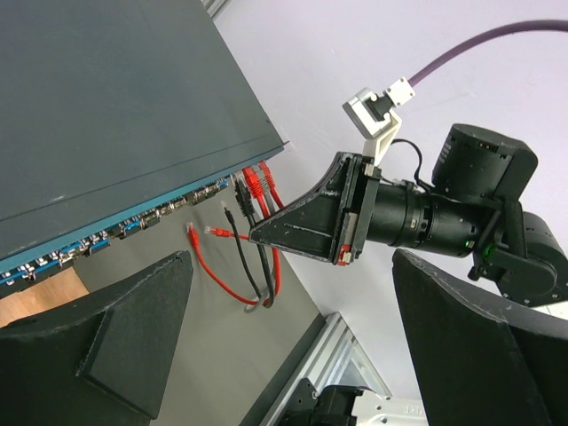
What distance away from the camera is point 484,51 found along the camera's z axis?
564 mm

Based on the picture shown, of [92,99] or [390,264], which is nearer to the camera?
[92,99]

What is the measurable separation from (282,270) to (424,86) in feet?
1.522

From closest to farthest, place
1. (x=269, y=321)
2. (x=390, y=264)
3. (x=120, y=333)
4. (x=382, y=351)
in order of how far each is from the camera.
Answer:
(x=120, y=333) < (x=269, y=321) < (x=390, y=264) < (x=382, y=351)

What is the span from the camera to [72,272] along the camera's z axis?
1.432ft

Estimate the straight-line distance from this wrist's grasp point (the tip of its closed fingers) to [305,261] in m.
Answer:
0.691

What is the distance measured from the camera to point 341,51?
663 millimetres

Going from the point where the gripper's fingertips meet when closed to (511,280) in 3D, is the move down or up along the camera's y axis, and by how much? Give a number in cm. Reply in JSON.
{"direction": "down", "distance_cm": 3.7}

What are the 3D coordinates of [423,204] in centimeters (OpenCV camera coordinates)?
(12.1, -0.8, 30.9)

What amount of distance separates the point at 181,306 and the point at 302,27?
682mm

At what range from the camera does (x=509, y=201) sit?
29.1cm

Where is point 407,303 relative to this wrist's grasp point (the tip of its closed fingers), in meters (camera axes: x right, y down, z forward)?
(0.044, 0.014, -0.020)

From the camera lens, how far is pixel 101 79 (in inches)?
8.73

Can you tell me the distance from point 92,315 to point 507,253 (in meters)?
0.308

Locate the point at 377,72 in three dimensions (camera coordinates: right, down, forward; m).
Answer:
(0.167, -0.264, 0.646)

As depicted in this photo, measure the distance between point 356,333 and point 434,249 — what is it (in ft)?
1.914

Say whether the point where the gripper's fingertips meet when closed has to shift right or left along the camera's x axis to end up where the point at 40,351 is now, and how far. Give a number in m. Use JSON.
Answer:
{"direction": "left", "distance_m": 0.045}

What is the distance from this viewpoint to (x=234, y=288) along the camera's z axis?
641 millimetres

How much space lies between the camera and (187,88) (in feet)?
0.954

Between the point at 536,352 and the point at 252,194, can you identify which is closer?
the point at 536,352

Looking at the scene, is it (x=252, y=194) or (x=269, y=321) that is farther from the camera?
(x=269, y=321)

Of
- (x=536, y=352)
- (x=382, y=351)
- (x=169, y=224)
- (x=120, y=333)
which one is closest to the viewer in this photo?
(x=536, y=352)

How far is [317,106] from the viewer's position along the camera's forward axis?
0.714 metres

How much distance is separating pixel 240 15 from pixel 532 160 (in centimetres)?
65.9

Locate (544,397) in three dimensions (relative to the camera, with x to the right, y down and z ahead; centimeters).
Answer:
(4.5, 3.3, 6.1)

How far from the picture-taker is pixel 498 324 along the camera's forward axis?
7.2 centimetres

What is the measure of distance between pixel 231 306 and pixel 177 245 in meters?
0.144
